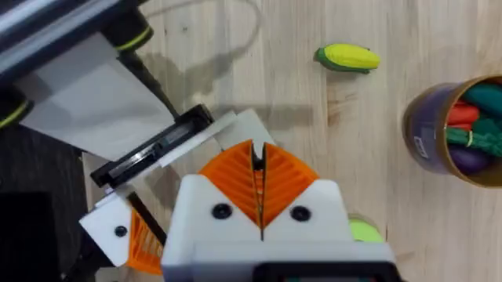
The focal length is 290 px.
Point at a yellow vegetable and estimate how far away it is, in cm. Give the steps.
Pixel: (347, 57)
Opposite edges: (314, 54), (379, 61)
Size in pixels = √((379 − 314)² + (61 − 54)²) = 65 px
Physical size ≈ 9.0 cm
Distance = focal length × physical size / size in pixels = 290 × 9.0 / 65 = 40.2 cm
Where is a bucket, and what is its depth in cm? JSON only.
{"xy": [424, 137], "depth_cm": 37.7}
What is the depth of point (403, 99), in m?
0.434
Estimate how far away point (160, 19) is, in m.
0.399
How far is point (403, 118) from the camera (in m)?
0.437
